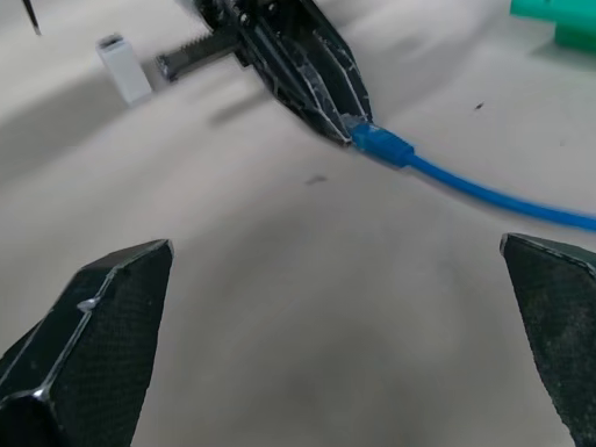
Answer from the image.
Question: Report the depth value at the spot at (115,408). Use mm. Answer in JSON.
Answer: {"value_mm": 72}

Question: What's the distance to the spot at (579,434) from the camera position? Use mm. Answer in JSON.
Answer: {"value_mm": 76}

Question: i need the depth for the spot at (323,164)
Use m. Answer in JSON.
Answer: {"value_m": 0.195}

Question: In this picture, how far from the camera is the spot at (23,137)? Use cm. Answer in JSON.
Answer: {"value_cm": 26.6}

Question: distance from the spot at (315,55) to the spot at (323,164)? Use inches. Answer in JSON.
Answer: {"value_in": 2.2}

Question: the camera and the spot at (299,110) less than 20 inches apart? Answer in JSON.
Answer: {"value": true}

